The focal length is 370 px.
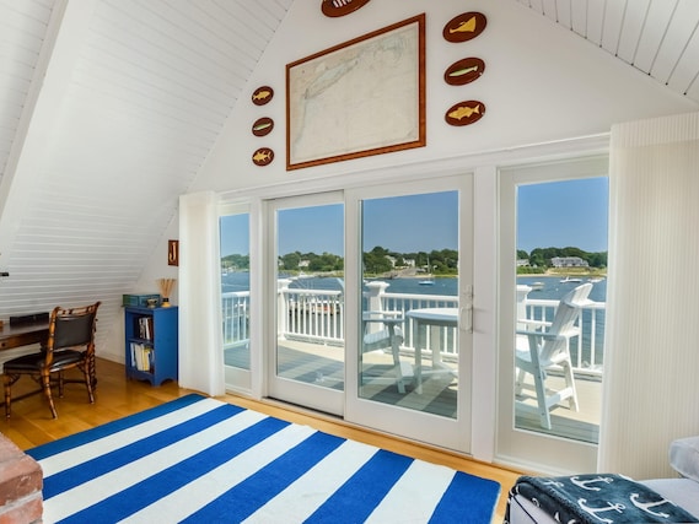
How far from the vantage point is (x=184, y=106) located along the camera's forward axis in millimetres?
3077

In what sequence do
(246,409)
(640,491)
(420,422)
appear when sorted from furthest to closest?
(246,409)
(420,422)
(640,491)

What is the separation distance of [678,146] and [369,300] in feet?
6.27

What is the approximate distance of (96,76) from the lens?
2505 mm

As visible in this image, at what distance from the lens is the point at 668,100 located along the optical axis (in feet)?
5.87

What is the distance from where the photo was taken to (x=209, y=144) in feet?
11.4

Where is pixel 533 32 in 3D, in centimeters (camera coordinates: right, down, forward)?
(101, -126, 208)

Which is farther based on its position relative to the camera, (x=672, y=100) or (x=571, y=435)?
(x=571, y=435)

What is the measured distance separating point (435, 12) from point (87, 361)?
12.9 feet

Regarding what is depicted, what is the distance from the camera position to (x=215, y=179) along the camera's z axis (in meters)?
3.50

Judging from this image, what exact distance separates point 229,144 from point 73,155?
1188 millimetres

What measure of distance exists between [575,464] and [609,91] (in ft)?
6.62

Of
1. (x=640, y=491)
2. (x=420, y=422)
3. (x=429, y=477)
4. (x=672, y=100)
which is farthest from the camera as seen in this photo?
(x=420, y=422)

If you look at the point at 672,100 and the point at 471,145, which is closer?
the point at 672,100

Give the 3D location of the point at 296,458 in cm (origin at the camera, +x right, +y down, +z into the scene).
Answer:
(-33, 123, 235)

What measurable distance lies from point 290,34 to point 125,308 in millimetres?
3113

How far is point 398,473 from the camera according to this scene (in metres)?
2.19

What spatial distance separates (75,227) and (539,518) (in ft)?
12.8

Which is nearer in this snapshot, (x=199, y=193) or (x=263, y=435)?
(x=263, y=435)

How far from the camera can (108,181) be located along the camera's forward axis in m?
3.17

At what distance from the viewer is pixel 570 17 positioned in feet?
6.16

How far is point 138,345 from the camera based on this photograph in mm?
3822

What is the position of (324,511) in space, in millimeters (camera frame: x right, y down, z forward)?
(-124, 1240, 1863)
